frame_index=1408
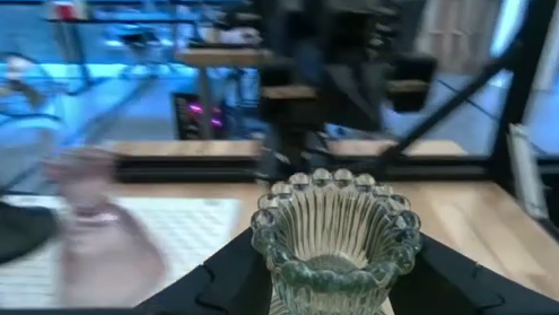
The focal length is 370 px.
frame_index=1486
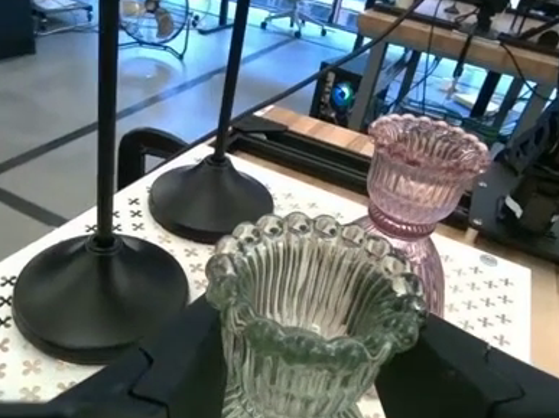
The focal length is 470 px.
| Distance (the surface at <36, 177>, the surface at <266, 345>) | 222.7 cm. |
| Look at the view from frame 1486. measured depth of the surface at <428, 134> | 15.9 cm. |
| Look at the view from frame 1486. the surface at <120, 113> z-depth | 269.5 cm. |
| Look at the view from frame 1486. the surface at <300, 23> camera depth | 454.3 cm. |
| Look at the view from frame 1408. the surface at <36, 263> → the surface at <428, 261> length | 28.8 cm. |
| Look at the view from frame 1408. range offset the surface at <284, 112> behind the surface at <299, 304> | 28.6 cm. |
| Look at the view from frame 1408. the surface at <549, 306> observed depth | 5.5 cm. |
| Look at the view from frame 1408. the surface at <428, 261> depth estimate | 7.5 cm. |
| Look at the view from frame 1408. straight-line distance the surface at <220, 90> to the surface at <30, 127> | 186.6 cm. |
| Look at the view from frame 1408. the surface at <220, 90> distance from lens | 264.3 cm. |
